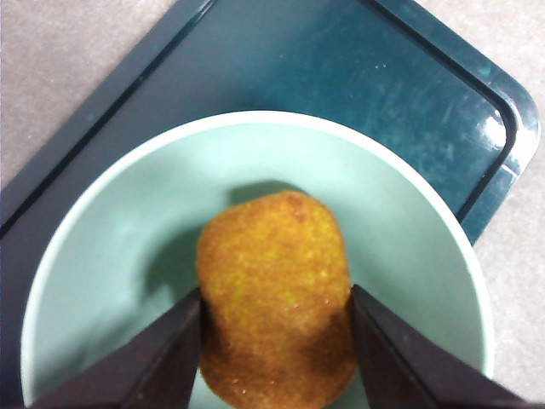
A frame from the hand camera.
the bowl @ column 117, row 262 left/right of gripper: Left.
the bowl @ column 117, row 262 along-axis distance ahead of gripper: 0.6 cm.
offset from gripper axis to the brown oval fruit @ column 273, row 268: Left by 0.2 cm and up by 1.7 cm.
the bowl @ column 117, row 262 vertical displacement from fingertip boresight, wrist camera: Up by 1.0 cm.
